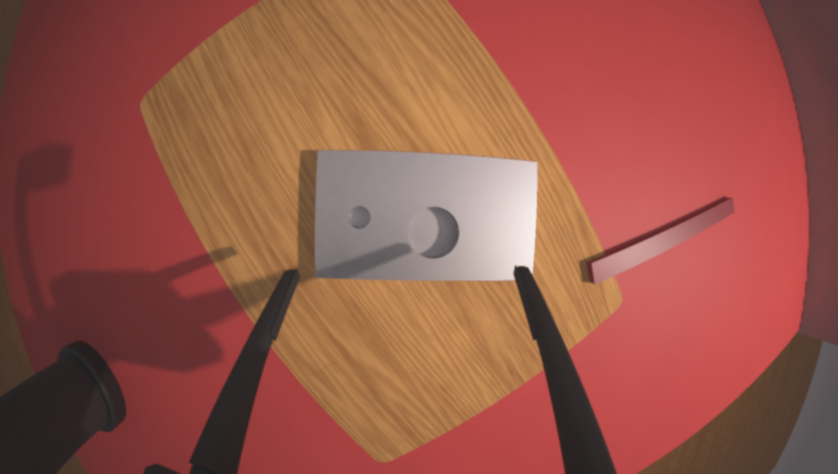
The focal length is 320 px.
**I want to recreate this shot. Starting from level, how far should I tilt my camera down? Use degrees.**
83°

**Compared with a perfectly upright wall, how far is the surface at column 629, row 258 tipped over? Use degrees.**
90°

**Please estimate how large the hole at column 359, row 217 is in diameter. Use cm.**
1.3 cm

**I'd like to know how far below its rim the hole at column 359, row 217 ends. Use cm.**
1.0 cm

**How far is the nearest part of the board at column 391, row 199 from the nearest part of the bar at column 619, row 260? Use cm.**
4.7 cm

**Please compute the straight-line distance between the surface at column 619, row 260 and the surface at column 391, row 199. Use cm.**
16.2 cm

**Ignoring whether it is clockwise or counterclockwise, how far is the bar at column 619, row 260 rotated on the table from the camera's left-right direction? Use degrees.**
16°

